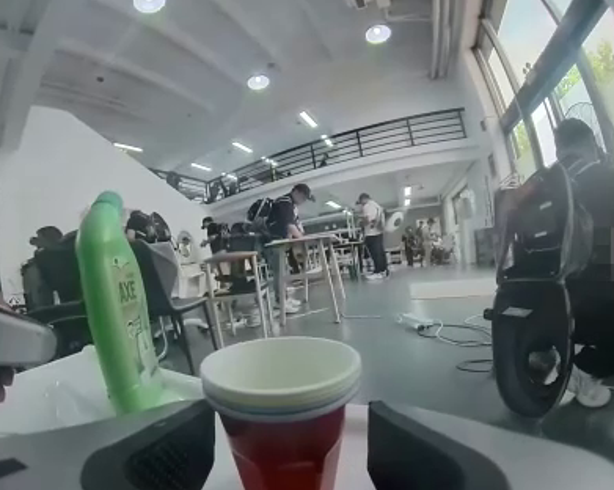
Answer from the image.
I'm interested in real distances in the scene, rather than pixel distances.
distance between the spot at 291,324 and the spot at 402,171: 4.82 metres
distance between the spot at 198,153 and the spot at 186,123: 1.10 metres
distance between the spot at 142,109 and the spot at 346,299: 7.30 metres
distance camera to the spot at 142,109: 5.48 metres
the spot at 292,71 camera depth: 6.09 metres
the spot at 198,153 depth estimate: 7.44 metres
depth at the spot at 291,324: 2.09 metres
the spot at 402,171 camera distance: 5.45 metres
